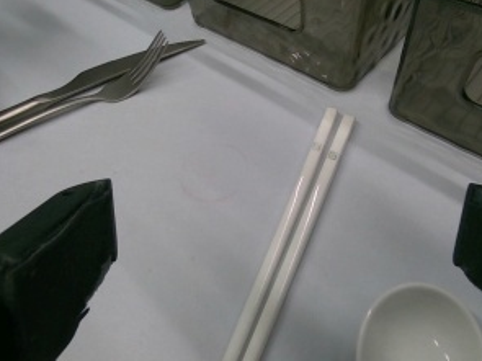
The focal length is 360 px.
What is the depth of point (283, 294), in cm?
15.9
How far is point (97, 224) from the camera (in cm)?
7.6
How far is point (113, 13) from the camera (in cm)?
31.9
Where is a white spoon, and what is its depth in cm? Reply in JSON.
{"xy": [420, 325], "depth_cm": 13.6}
